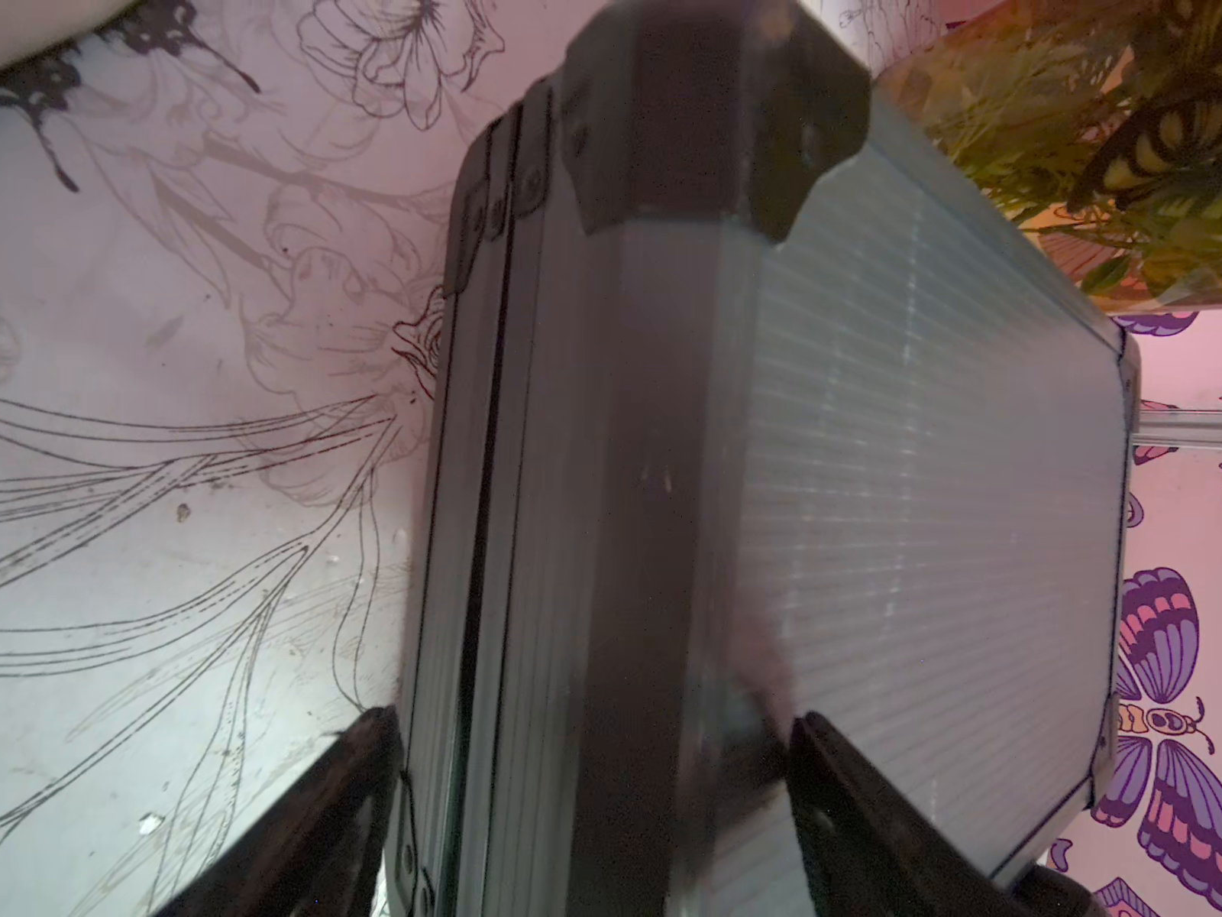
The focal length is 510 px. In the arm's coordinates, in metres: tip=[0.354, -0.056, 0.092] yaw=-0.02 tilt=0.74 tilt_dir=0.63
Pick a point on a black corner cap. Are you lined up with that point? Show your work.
Black corner cap: at (712, 103)
Where the gripper would land if lowered vertically: (442, 609)
Offset right in the picture ~ 0.010 m
Offset up in the picture ~ 0.102 m
Picture right, in the arm's axes = (cos(yaw), sin(yaw)) = (cos(-0.02), sin(-0.02)) = (1.000, -0.020)
Picture up, in the arm's axes = (-sin(yaw), cos(yaw)) = (0.020, 1.000)
Move = offset right * picture right + offset up * picture up = 0.010 * (1.000, -0.020) + 0.102 * (0.020, 1.000) = (0.012, 0.102) m
New position = tip + move = (0.354, -0.056) + (0.012, 0.102) = (0.366, 0.046) m
Length of the move = sqrt(0.012**2 + 0.102**2) = 0.103 m
Lined up (within 0.02 m)? 0.103 >= 0.02, so no
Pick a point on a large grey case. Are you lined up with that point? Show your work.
Large grey case: at (779, 447)
Where the gripper would land if lowered vertically: (442, 609)
Offset right in the picture ~ 0.026 m
Offset up in the picture ~ 0.051 m
Picture right, in the arm's axes = (cos(yaw), sin(yaw)) = (cos(-0.02), sin(-0.02)) = (1.000, -0.020)
Picture up, in the arm's axes = (-sin(yaw), cos(yaw)) = (0.020, 1.000)
Move = offset right * picture right + offset up * picture up = 0.026 * (1.000, -0.020) + 0.051 * (0.020, 1.000) = (0.027, 0.050) m
New position = tip + move = (0.354, -0.056) + (0.027, 0.050) = (0.381, -0.006) m
Length of the move = sqrt(0.027**2 + 0.050**2) = 0.057 m
Lined up (within 0.02 m)? 0.057 >= 0.02, so no
